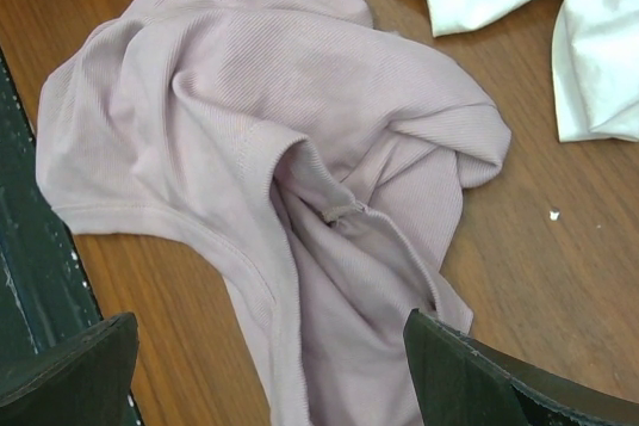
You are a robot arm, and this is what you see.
[request] In order to align with the white garment @ (600, 35), should the arm translate left or right? Tell me briefly.
[reply] Right, judging by the image.
[request] Question for the scene: gripper goes 84 mm ahead in its facing direction — is the white garment @ (600, 35) still beyond it? (Y/N)
[reply] Y
